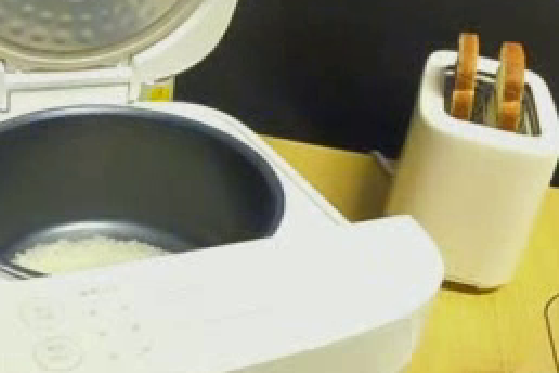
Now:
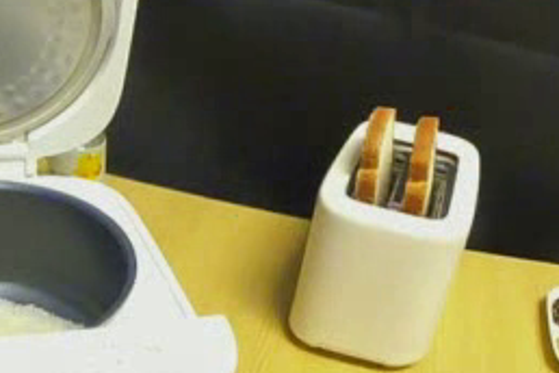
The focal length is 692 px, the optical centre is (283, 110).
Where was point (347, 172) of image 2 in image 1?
[440, 94]
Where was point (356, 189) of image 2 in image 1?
[454, 109]
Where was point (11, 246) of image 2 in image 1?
[124, 175]
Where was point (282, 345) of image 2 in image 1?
hidden
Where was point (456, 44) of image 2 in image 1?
out of view
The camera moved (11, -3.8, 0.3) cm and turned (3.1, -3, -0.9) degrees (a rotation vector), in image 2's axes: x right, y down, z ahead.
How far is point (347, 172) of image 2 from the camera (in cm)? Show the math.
In image 1: (440, 94)
Lens distortion: too large to triangulate
Depth by eye ≈ 56.5 cm
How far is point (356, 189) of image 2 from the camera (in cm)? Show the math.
In image 1: (454, 109)
Lens distortion: too large to triangulate
Depth by eye ≈ 54.5 cm
